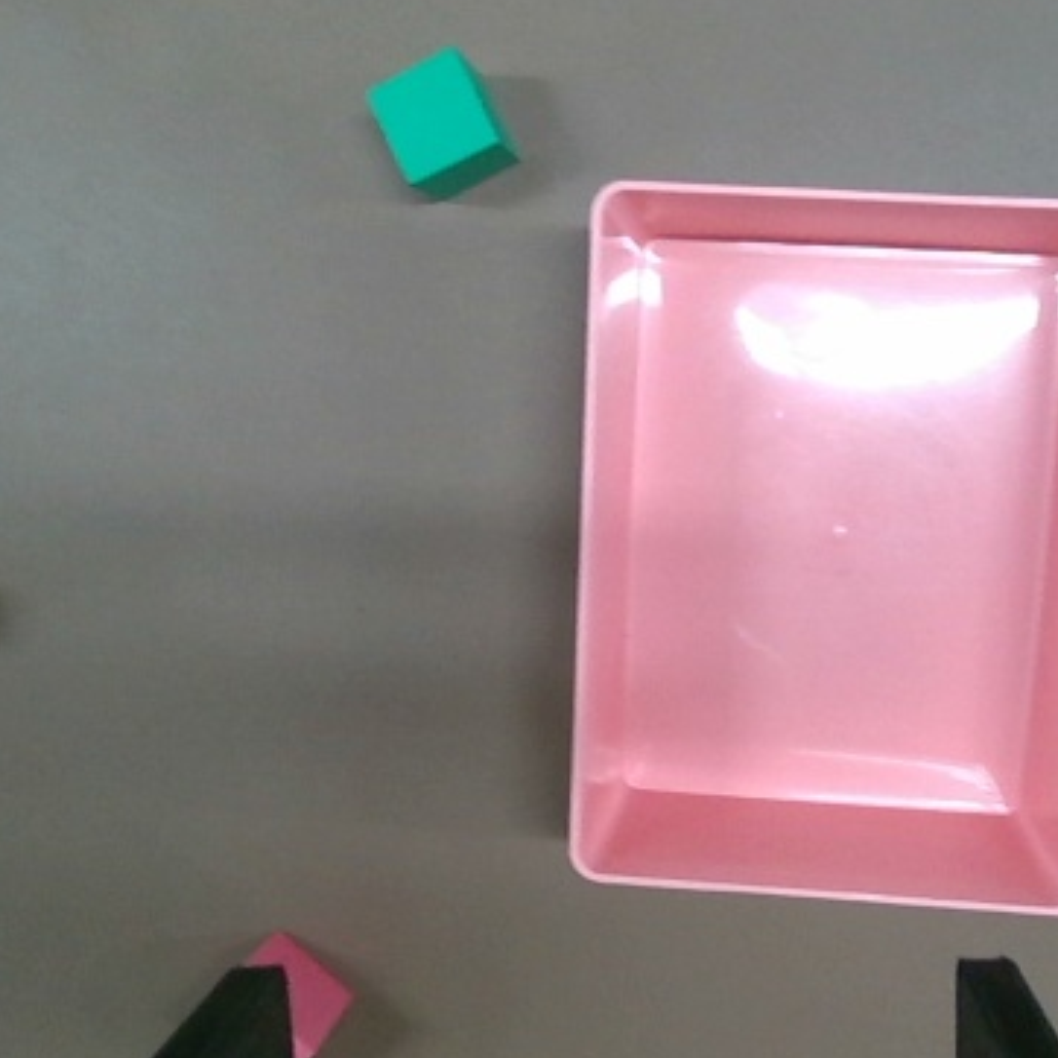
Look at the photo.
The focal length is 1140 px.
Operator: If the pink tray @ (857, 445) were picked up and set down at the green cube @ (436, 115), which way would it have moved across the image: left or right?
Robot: Left
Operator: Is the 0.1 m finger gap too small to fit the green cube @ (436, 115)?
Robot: No
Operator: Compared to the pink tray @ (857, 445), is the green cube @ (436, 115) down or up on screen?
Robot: Up
